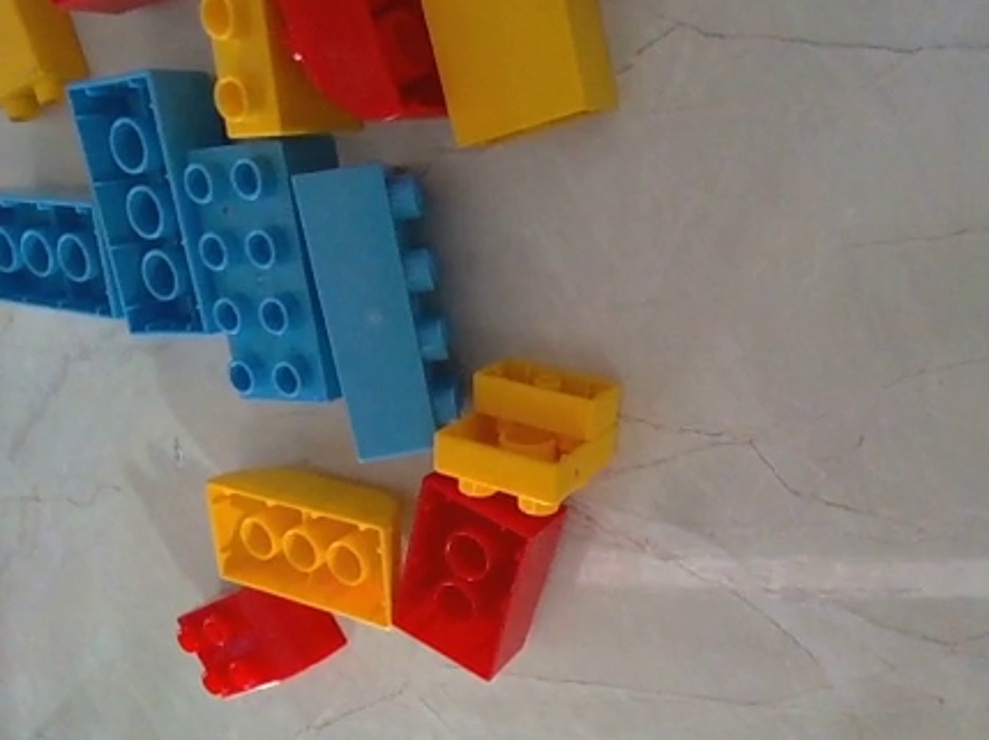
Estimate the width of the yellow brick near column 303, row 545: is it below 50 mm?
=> Yes
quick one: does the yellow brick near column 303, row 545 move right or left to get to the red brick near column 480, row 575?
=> right
